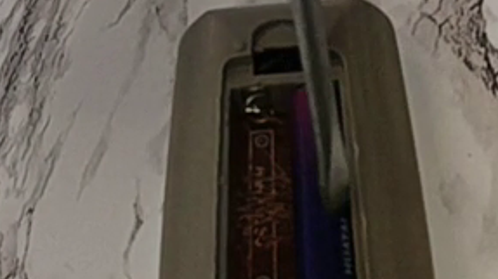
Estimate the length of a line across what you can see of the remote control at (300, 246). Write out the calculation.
Physical size ≈ 4.6 cm
Endpoints: (162, 246), (429, 246)
Size in the image = 429 - 162 = 267 px
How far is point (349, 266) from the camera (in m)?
0.09
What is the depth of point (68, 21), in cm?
21.6
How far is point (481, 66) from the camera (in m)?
0.13
